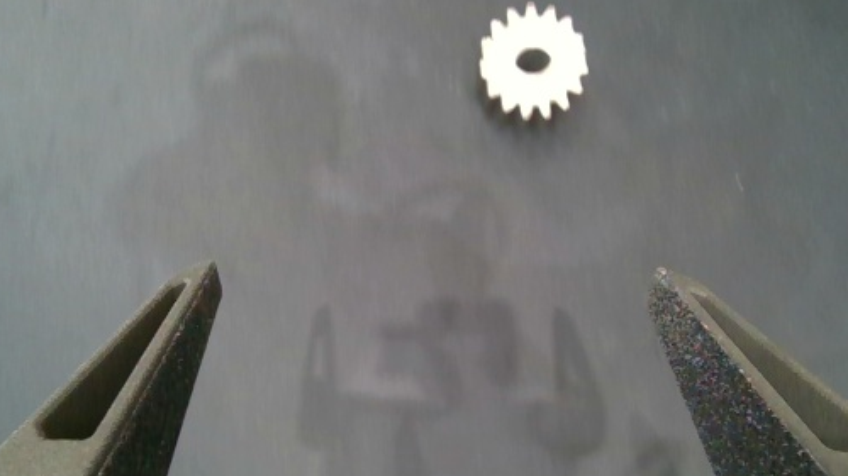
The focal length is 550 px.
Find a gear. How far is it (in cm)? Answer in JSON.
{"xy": [533, 63], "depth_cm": 23.0}
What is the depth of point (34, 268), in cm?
25.7
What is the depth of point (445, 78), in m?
0.248
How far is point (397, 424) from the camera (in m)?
0.249
